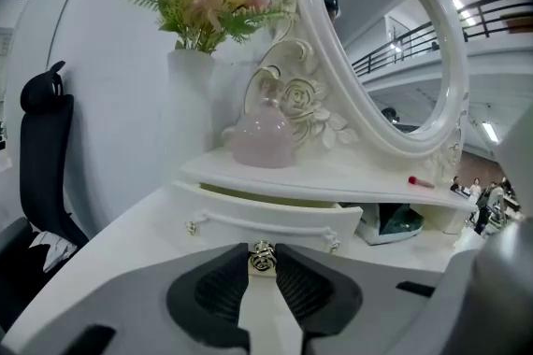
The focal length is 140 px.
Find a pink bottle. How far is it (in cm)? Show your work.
Location: (262, 140)
Endpoints: (237, 123), (289, 123)
Apparent size = 289 - 237 = 52 px
Physical size ~ 6.3 cm
Depth = focal length * physical size / apparent size = 140 * 6.3 / 52 = 17.0 cm
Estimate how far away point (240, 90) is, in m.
0.245
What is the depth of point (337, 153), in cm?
24.7
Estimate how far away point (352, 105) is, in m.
0.203
